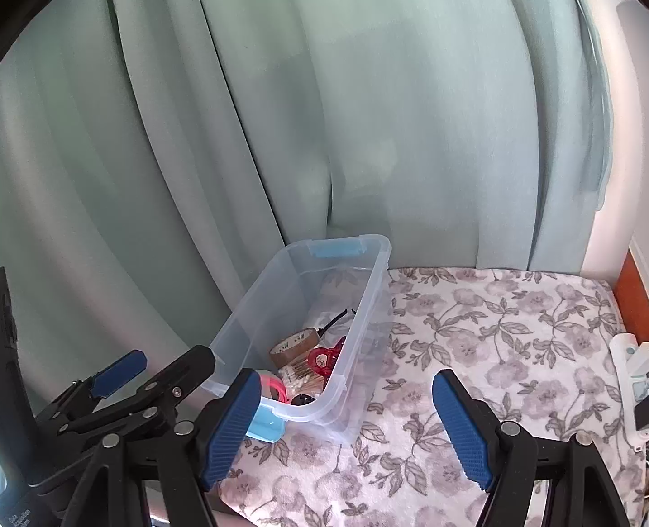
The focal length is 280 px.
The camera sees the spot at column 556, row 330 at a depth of 13 in.
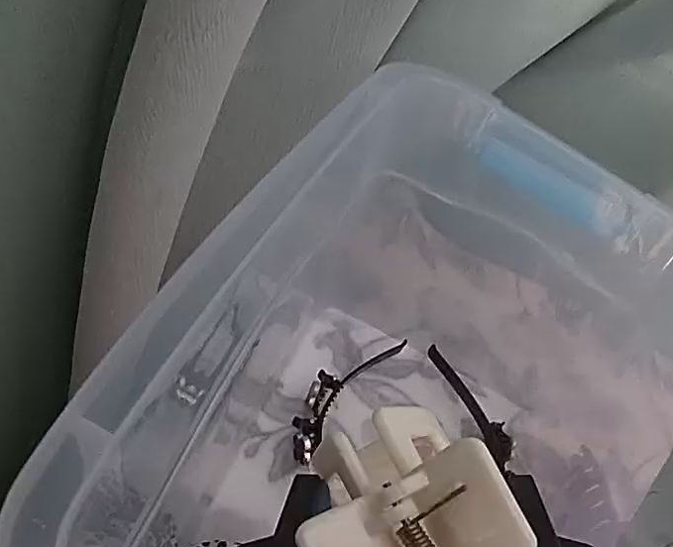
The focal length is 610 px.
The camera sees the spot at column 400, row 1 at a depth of 11 in.
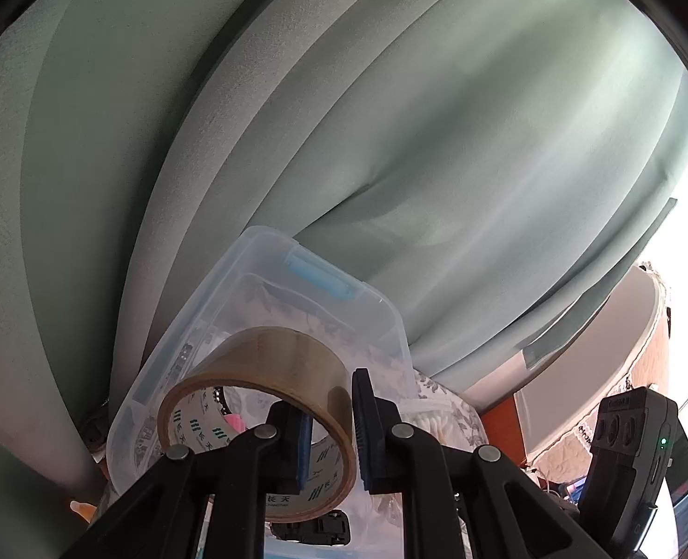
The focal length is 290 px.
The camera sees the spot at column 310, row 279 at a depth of 14 in.
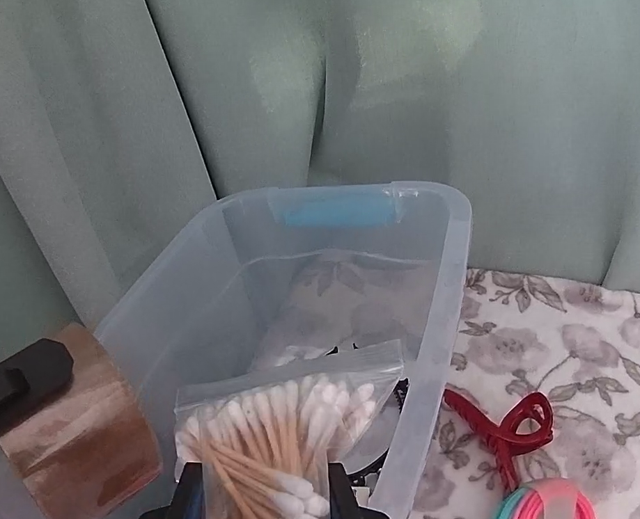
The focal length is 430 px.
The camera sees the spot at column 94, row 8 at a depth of 10 in.
